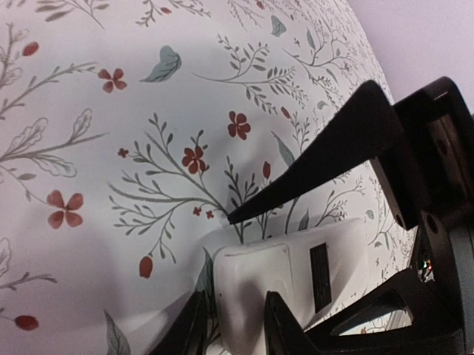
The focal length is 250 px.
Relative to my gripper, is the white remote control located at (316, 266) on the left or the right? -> right
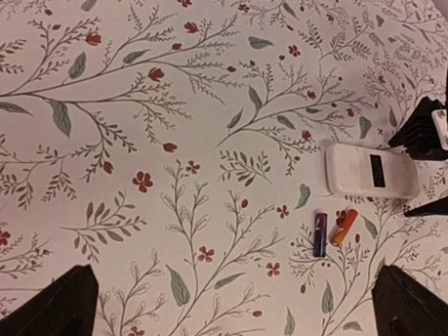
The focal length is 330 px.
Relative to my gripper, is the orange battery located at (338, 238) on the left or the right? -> right
